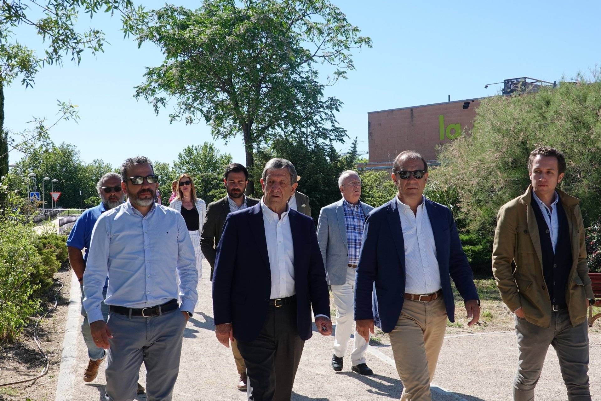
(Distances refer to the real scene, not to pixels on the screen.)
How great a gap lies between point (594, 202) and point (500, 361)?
8990 millimetres

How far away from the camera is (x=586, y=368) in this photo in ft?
15.0

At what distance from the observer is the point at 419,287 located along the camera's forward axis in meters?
4.51

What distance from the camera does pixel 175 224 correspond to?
4.51 metres

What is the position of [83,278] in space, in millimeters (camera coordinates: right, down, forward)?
(-1453, 520, 4478)

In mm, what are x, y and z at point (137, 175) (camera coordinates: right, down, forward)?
(-1086, -165, 4430)

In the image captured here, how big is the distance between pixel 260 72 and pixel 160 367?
29603 mm

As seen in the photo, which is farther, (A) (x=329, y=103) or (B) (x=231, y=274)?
(A) (x=329, y=103)

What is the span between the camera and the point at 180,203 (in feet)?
31.4

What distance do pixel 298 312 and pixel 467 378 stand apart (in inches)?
130

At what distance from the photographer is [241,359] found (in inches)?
246

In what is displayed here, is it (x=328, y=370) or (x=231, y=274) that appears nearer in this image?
(x=231, y=274)

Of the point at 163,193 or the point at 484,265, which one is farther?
the point at 163,193

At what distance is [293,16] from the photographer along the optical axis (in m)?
34.0

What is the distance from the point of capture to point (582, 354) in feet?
14.7

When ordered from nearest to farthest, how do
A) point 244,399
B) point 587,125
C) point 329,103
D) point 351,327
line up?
point 244,399, point 351,327, point 587,125, point 329,103

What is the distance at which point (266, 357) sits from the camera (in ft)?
14.0

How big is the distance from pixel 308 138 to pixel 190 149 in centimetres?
5003

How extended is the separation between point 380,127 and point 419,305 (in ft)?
172

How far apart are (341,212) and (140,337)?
338cm

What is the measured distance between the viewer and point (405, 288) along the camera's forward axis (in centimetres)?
455

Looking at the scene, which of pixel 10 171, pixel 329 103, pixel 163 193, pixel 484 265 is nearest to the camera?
pixel 10 171

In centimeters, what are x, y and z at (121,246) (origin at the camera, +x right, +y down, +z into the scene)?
(-116, 30, 433)
